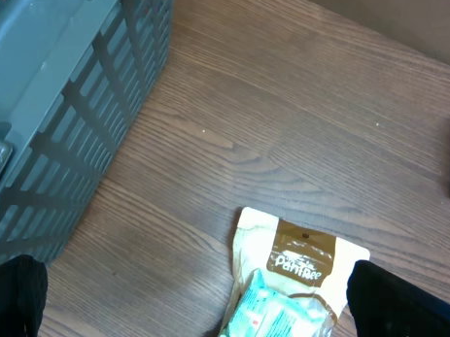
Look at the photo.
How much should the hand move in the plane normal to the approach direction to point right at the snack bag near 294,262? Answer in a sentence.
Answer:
To center the snack bag near 294,262 on the tool axis, the gripper moves 11 cm to the right and 18 cm down.
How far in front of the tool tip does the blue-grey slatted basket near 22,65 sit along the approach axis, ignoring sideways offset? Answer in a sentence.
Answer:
The along-axis distance from the fingertips to the blue-grey slatted basket near 22,65 works out to 36 cm.
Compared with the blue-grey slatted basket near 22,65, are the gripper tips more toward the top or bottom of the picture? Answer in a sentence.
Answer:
The gripper tips are closer to the bottom edge than the blue-grey slatted basket near 22,65.
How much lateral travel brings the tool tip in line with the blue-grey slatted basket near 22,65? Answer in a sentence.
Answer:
The arm's lateral step to align the jaws with the blue-grey slatted basket near 22,65 is 23 cm to the left.
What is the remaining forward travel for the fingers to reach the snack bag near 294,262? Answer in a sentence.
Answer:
Measured along the approach axis, the fingertips are short of the snack bag near 294,262 by 20 cm.
